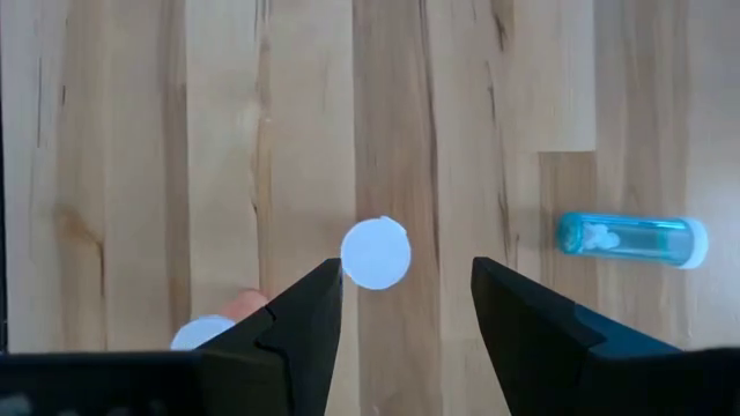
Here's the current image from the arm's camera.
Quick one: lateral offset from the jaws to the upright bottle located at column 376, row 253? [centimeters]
left 1.1 centimetres
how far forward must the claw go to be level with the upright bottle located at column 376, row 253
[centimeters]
2.5 centimetres
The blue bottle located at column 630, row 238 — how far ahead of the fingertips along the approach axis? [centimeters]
8.1 centimetres
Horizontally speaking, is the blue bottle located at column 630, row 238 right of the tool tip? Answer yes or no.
yes
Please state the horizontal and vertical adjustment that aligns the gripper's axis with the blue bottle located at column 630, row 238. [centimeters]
right 12.2 centimetres, then down 2.7 centimetres
